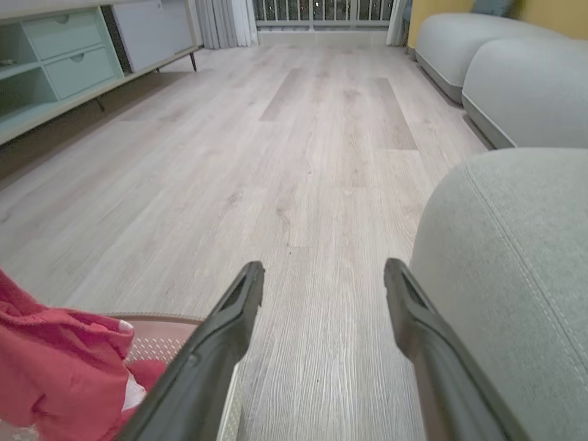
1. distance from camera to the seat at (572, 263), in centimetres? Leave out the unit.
23.2
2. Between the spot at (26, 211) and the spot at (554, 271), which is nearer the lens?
spot at (554, 271)
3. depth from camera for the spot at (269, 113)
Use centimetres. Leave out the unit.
168.7
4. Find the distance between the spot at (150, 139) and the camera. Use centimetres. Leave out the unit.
146.9
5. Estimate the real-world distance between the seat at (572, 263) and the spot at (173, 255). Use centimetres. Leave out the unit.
80.7
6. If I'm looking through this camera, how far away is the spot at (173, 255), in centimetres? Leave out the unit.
82.6
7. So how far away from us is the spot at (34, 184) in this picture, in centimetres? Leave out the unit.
120.5
